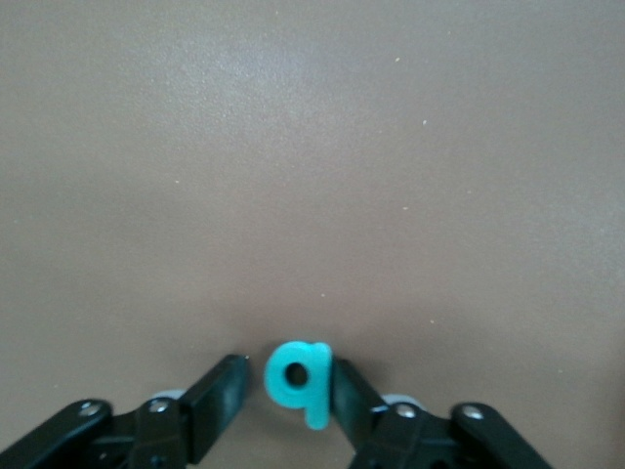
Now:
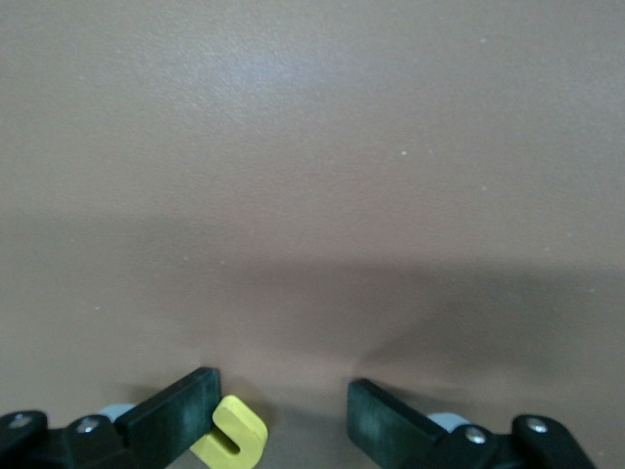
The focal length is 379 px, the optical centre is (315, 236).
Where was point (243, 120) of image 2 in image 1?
[134, 292]
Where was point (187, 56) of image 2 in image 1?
[105, 230]
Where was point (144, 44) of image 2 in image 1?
[73, 209]
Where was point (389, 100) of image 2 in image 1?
[247, 313]
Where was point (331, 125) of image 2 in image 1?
[199, 318]
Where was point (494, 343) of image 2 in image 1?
out of view
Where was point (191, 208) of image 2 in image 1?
[73, 346]
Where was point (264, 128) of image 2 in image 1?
[148, 303]
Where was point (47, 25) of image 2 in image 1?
[1, 169]
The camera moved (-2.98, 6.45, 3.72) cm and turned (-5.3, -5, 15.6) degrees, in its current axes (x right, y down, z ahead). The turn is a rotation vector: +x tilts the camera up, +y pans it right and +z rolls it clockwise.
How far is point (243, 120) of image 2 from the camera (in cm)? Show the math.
Match in image 1: (134, 292)
Lens distortion: small
Without the rotation = (134, 292) rotated by (5.3, 5, -15.6) degrees = (191, 296)
Shift in y = 296 - 120 = 176 px
Pixels from centre = 296 - 236 = 60 px
Depth = (focal length · move down - pixels from centre · move ahead) / shift = (379 · 6.45 - 60 · 3.72) / 176 = (2444.55 - 223.2) / 176 = 2221.35 / 176 = 12.6 cm
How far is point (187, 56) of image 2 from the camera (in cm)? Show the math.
Match in image 1: (105, 230)
Lens distortion: small
Without the rotation = (105, 230) rotated by (5.3, 5, -15.6) degrees = (147, 246)
Shift in y = 246 - 56 = 190 px
Pixels from centre = 246 - 236 = 10 px
Depth = (focal length · move down - pixels from centre · move ahead) / shift = (379 · 6.45 - 10 · 3.72) / 190 = (2444.55 - 37.2) / 190 = 2407.35 / 190 = 12.7 cm
